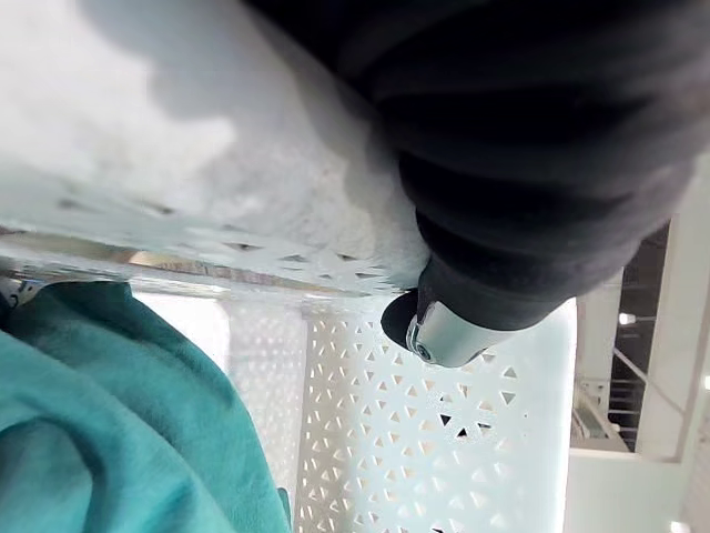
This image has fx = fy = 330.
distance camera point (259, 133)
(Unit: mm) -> Maybe 52 millimeters.
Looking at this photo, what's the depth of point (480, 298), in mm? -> 74 millimeters, roughly.
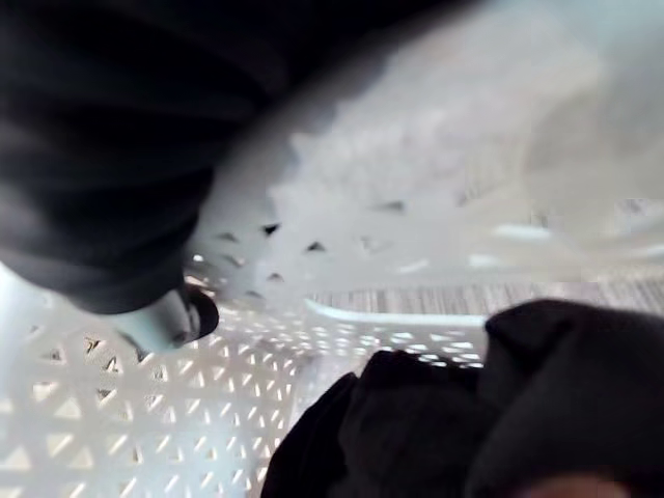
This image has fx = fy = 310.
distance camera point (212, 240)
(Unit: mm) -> Maybe 79 millimeters.
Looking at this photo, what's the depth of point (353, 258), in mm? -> 77 millimeters, roughly.
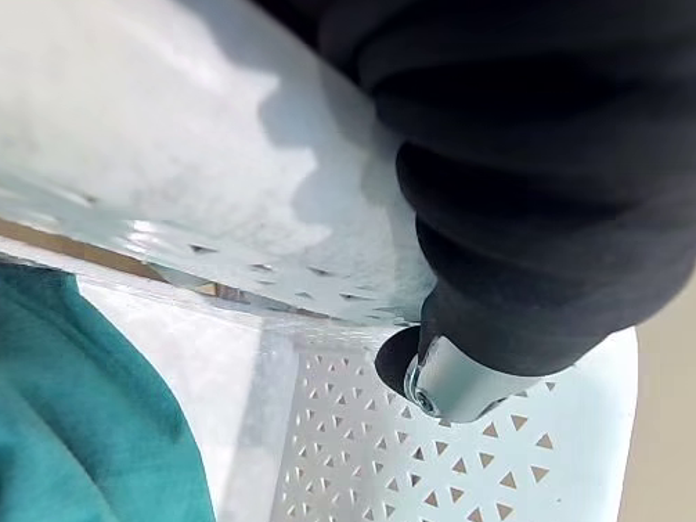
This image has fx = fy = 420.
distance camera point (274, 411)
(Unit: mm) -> Maybe 266 millimeters.
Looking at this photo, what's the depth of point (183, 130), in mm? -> 59 millimeters, roughly.
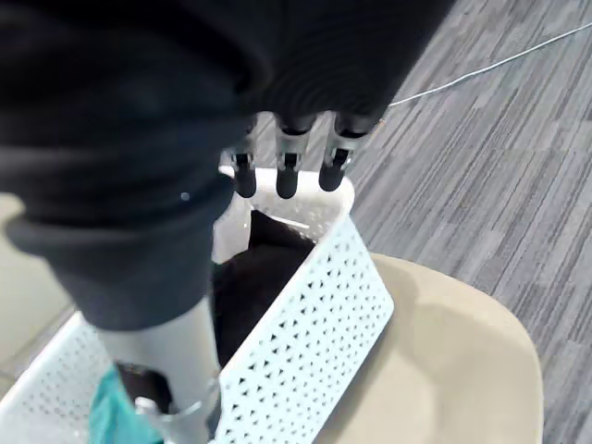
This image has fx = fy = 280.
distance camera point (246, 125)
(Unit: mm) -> Maybe 58 millimeters.
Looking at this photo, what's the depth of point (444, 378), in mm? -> 188 millimeters, roughly.
